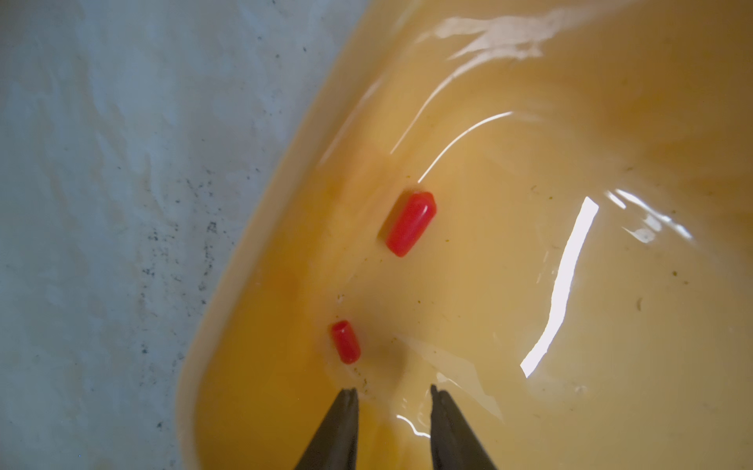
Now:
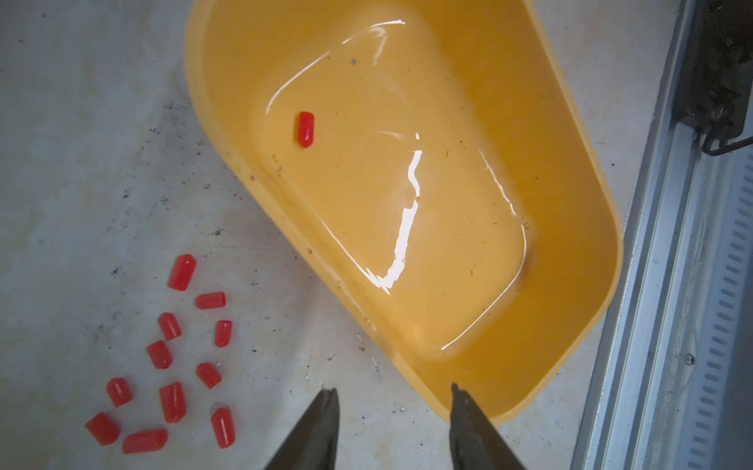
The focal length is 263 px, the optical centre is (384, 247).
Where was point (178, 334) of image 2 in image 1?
out of view
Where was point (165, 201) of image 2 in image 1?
[182, 358]
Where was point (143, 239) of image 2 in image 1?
[174, 396]
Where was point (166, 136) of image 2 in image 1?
[162, 279]
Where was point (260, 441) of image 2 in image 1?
out of view
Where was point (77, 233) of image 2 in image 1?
[116, 384]
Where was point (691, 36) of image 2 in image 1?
out of view
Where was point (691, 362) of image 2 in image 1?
out of view
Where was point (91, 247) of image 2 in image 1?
[132, 399]
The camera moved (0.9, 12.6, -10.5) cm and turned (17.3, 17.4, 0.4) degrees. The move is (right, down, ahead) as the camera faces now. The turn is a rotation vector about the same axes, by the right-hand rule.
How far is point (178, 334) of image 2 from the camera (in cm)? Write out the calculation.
In image 1: out of view, so can't triangulate
Depth by eye: about 18.2 cm
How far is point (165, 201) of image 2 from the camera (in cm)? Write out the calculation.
In image 1: (182, 358)
Lens distortion: small
With the camera's turn undone = (182, 358) rotated by (-17.3, -17.4, -0.4) degrees = (-88, 561)
Parallax in y = 561 - 201 = 360 px
Pixels from centre = 561 - 247 = 314 px
Depth = (focal length * move down - pixels from centre * move ahead) / parallax = (263 * 12.6 - 314 * (-10.5)) / 360 = (3313.8 - (-3297)) / 360 = 6610.8 / 360 = 18.4 cm
